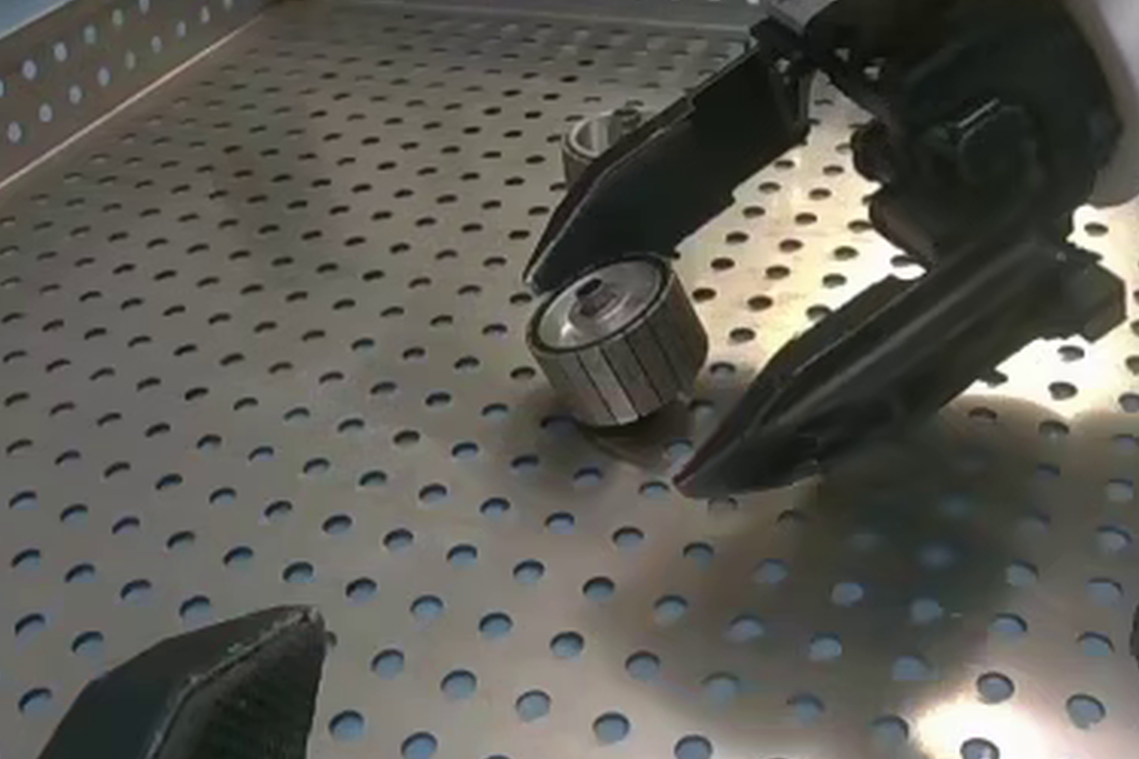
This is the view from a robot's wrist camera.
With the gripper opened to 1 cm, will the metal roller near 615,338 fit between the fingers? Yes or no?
No.
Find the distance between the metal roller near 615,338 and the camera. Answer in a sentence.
From the lens, the metal roller near 615,338 is about 248 mm away.
